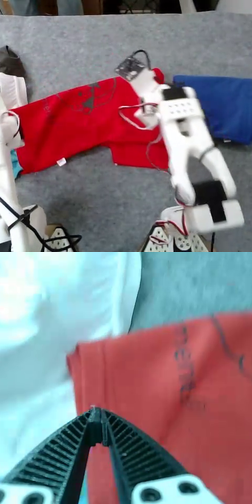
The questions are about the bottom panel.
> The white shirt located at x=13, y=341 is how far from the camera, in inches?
5.1 inches or so.
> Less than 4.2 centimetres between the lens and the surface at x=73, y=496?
No.
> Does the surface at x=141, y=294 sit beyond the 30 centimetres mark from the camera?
No.
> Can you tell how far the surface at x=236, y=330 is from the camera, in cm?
About 19.9 centimetres from the camera.
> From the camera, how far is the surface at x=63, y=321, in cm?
Estimated at 15.6 centimetres.
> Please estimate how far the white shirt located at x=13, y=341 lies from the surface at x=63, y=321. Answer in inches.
About 1.5 inches apart.
